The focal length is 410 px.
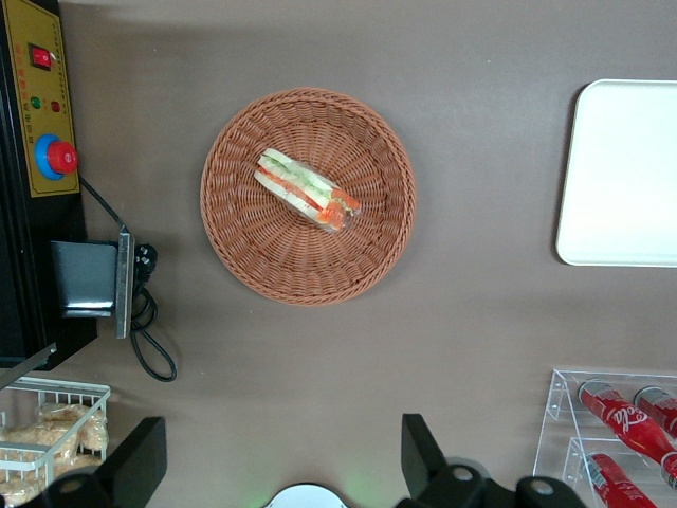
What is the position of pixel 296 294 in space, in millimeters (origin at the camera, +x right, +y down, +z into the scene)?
(-65, 52, 596)

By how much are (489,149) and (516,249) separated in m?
0.16

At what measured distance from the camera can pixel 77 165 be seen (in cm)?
60.1

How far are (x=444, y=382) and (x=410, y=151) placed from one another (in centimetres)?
37.7

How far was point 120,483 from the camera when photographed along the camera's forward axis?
0.11m

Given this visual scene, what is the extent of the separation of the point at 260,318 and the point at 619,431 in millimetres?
554

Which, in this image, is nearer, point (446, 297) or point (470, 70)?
point (470, 70)

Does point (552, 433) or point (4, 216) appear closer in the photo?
point (4, 216)

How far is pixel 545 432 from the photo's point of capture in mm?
700

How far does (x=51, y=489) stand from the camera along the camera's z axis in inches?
3.84

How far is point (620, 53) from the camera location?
1.856ft

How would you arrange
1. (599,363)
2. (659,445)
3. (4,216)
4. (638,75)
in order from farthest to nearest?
(599,363), (638,75), (659,445), (4,216)

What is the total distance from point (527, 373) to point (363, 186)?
1.348 ft

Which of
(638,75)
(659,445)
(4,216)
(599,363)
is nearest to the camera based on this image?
(4,216)

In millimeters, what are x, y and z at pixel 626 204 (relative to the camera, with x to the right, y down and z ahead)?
(427, -81, 610)

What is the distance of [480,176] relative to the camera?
0.60 meters

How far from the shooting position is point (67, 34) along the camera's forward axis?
562 millimetres

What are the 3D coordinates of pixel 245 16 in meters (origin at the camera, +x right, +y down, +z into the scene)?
(-0.130, -0.331, 0.557)

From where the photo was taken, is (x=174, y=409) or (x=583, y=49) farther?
(x=174, y=409)

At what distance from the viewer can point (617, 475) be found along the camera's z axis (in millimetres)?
574

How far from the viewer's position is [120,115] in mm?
586

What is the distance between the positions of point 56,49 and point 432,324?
0.65 meters

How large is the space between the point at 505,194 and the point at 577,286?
191 mm
